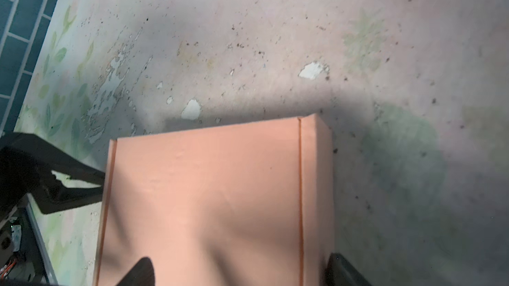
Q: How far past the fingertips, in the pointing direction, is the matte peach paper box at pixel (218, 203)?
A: 2.6 cm.
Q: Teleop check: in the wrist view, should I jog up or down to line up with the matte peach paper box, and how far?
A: Up 0.8 cm.
